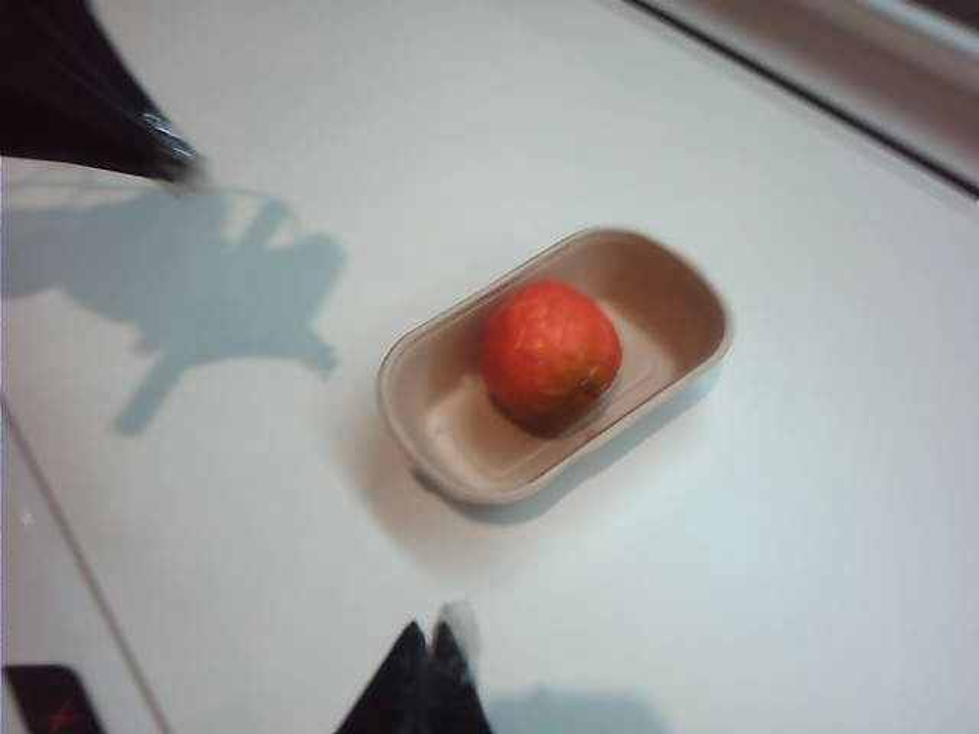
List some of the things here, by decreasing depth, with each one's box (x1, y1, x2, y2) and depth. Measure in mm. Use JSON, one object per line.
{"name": "beige oval tray", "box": [378, 228, 731, 503], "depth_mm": 407}
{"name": "red round fruit", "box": [480, 280, 621, 433], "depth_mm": 342}

